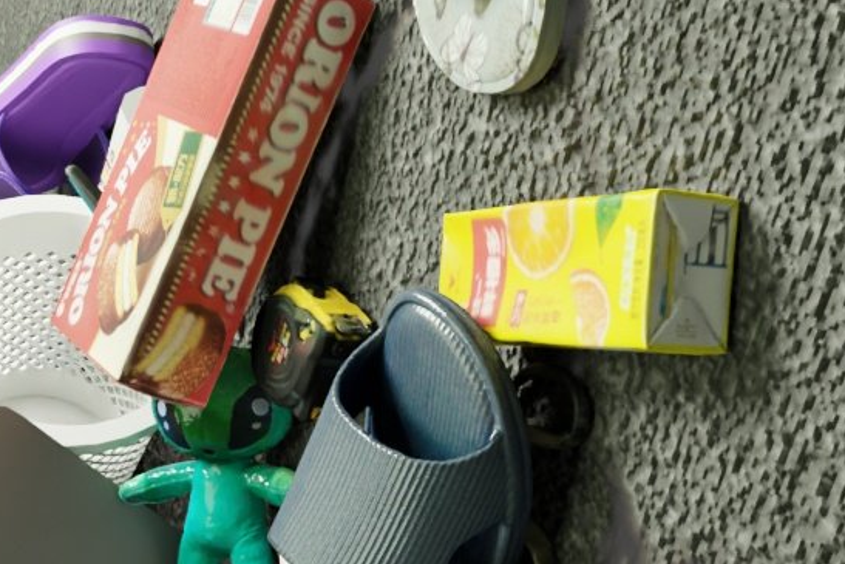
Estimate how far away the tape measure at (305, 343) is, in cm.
76.3
